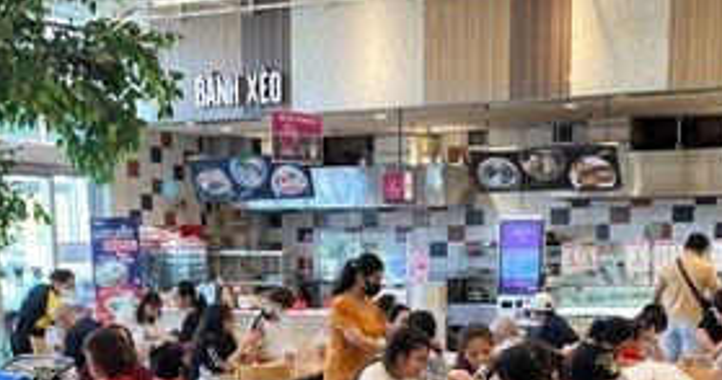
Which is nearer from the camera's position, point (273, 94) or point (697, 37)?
point (697, 37)

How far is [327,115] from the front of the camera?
33.6 feet

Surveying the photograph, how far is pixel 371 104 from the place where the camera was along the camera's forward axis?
32.0 ft

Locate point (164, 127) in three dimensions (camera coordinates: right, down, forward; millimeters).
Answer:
(-2688, -834, 11815)

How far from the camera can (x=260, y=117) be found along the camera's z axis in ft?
34.7

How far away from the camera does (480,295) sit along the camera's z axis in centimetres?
1079

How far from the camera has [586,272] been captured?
10.1 meters

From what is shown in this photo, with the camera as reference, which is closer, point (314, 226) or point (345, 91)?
point (345, 91)

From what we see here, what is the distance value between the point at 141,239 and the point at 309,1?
11.3 ft

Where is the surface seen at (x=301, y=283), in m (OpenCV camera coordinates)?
(-0.83, 1.31, 11.92)

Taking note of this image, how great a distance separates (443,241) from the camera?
11.3 m

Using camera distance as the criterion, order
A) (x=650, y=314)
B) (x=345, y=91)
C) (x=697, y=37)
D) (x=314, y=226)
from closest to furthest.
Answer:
(x=650, y=314) → (x=697, y=37) → (x=345, y=91) → (x=314, y=226)

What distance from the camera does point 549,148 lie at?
931 centimetres

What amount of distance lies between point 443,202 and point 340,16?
2.53m

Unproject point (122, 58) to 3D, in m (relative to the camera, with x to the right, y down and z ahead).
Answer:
(-0.94, -0.52, 3.44)

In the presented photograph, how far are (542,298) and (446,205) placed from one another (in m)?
1.86

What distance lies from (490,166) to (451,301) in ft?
6.59

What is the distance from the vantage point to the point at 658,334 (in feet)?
21.3

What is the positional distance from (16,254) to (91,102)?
7.96 metres

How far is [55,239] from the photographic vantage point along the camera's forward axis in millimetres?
10877

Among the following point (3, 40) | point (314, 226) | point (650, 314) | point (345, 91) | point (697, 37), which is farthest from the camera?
point (314, 226)

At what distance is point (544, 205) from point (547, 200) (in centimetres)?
8
